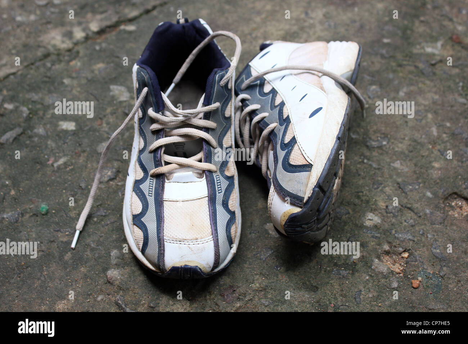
Along the viewing direction, how far away is the worn running shoe at (x=180, y=155)? (in meters)
The camera is 0.729 metres from the worn running shoe at (x=180, y=155).
How far is the rubber outsole at (x=324, y=188) from me, looking through this camera? (in meters)
Looks like 0.638 metres.
does the spot at (x=219, y=75) sit further than 0.54 metres away from the lens
Write 1 for yes and 0 for no.
1
Checking: how far is the rubber outsole at (x=324, y=188) from the worn running shoe at (x=180, y=155)? (in meters)
Straight line: 0.179 metres.
distance from camera to the spot at (x=80, y=283)? (in meters)
The camera is 0.678 metres from the spot at (x=80, y=283).
How far is the spot at (x=121, y=282) from me, looking through this camera? (in meters)
The spot at (x=121, y=282) sits about 0.679 metres away.
Report the depth value at the spot at (x=228, y=107). (in meters)
About 0.729 metres.
